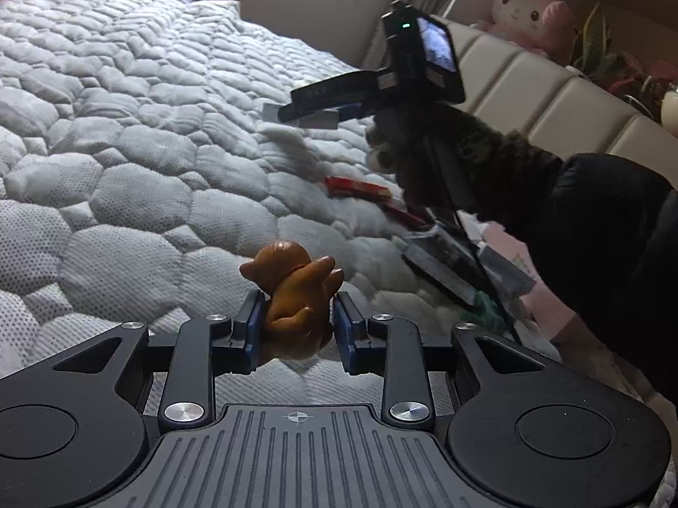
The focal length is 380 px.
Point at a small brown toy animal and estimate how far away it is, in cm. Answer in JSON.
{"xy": [295, 296], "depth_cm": 11.9}
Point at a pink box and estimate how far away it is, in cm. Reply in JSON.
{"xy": [546, 306], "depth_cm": 36.4}
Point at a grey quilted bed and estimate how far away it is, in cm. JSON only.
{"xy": [91, 158], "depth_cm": 26.0}
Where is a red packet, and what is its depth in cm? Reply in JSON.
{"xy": [357, 188], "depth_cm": 41.4}
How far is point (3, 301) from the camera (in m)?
0.145
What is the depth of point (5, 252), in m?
0.165
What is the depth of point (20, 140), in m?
0.241
